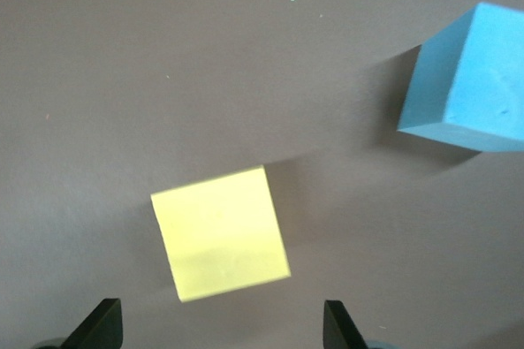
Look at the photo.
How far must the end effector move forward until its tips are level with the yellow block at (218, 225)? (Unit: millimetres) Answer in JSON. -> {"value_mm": 19}
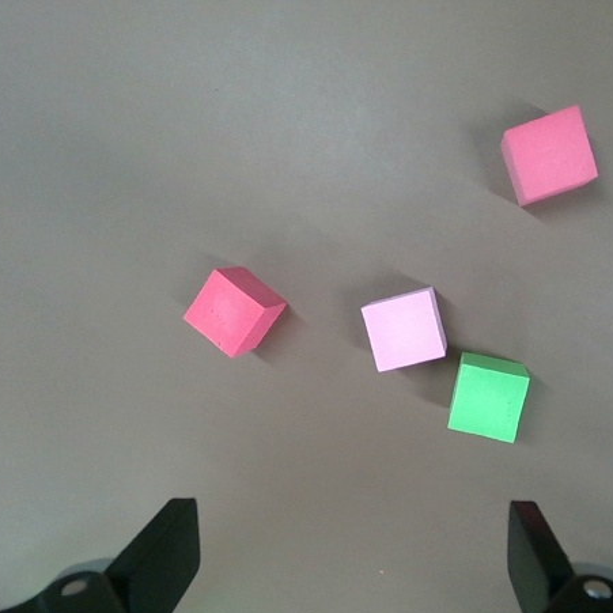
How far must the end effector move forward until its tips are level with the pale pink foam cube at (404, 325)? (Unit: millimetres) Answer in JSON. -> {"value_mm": 306}
